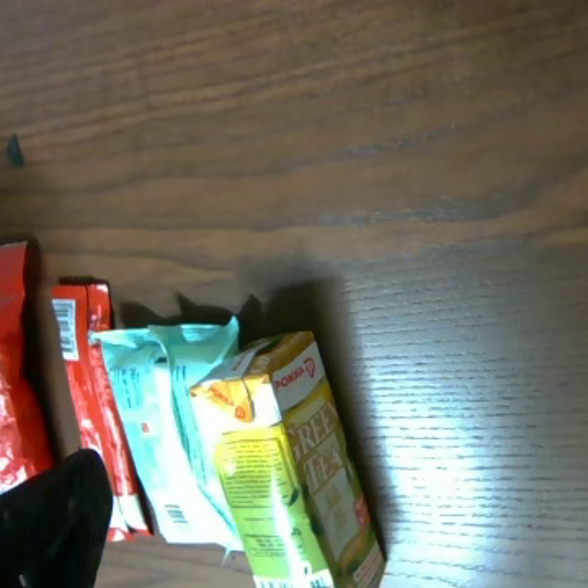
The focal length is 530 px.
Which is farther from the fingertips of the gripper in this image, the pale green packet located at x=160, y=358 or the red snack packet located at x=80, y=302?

The red snack packet

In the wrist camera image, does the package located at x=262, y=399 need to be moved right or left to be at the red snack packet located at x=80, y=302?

Left

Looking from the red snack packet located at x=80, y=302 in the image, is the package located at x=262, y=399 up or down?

Down

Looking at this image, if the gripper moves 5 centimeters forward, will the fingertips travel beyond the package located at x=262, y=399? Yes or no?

No

